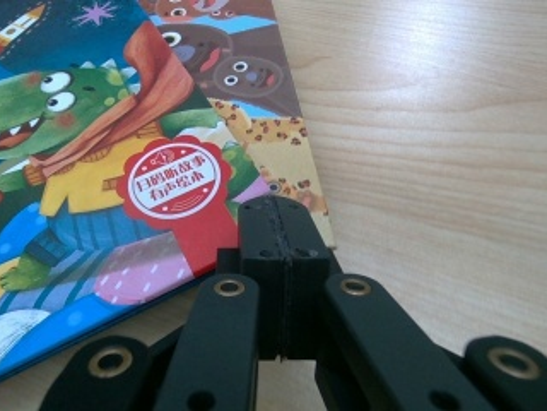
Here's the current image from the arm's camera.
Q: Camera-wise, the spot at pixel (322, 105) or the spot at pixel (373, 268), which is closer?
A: The spot at pixel (373, 268)
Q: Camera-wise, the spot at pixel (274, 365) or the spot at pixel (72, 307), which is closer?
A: The spot at pixel (72, 307)
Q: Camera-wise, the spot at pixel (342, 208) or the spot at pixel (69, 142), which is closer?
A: The spot at pixel (69, 142)
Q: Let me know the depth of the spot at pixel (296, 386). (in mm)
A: Roughly 112 millimeters
